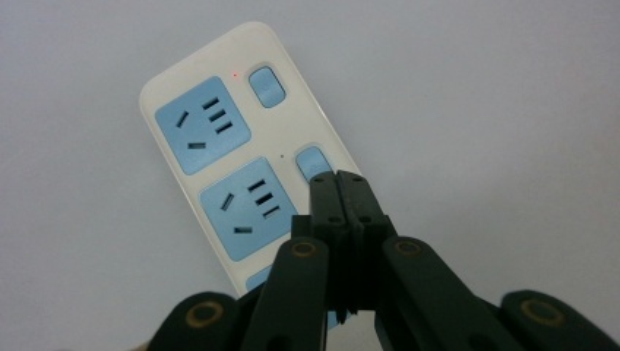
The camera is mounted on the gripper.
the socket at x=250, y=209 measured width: 34 millimetres.
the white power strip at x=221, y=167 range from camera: 136 millimetres.
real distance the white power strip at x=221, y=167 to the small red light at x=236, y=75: 41 millimetres.
